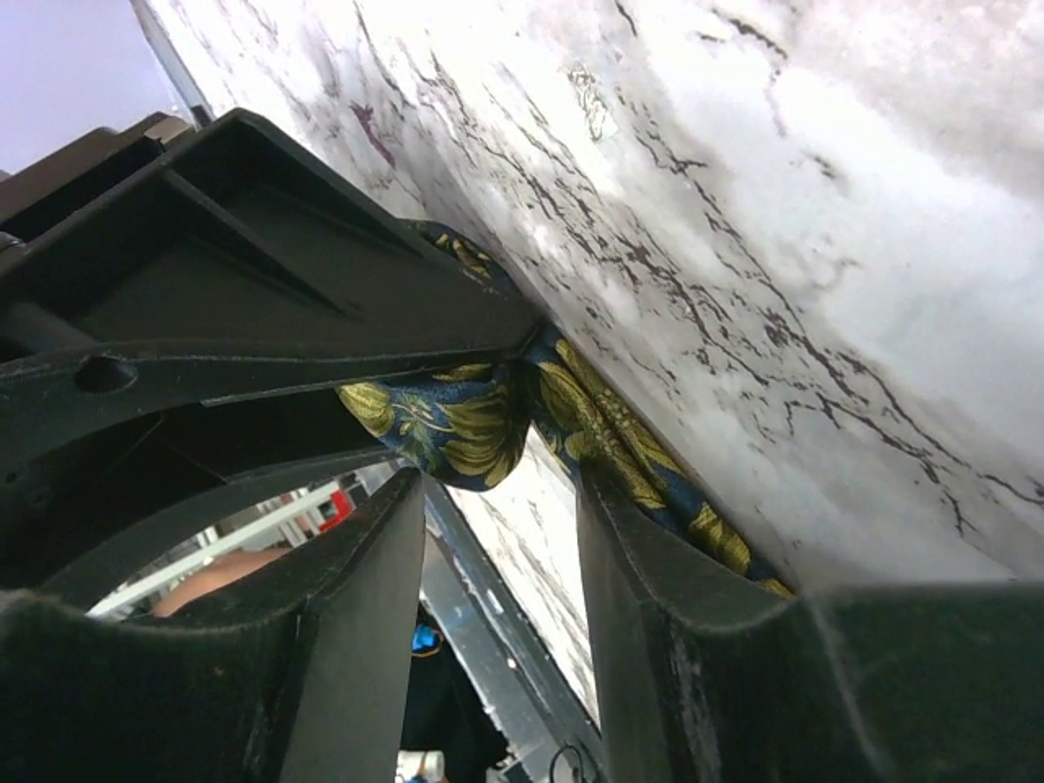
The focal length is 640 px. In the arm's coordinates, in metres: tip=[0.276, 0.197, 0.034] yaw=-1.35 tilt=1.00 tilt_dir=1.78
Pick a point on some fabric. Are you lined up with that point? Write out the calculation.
Fabric: pixel (459, 423)
Going straight down, the gripper lands at: (500, 479)
Gap right in the image ~ -0.006 m
Gap up in the image ~ 0.017 m
Image right, in the arm's axes = (cos(yaw), sin(yaw)) = (cos(-1.35), sin(-1.35)) = (0.219, -0.976)
Image up, in the arm's axes = (-sin(yaw), cos(yaw)) = (0.976, 0.219)
Move = gap right * image right + gap up * image up = -0.006 * (0.219, -0.976) + 0.017 * (0.976, 0.219) = (0.015, 0.010) m
New position = tip + move = (0.276, 0.197) + (0.015, 0.010) = (0.291, 0.207) m
Length of the move = sqrt(0.015**2 + 0.010**2) = 0.018 m
Lined up (within 0.02 m)? 0.018 < 0.02, so yes
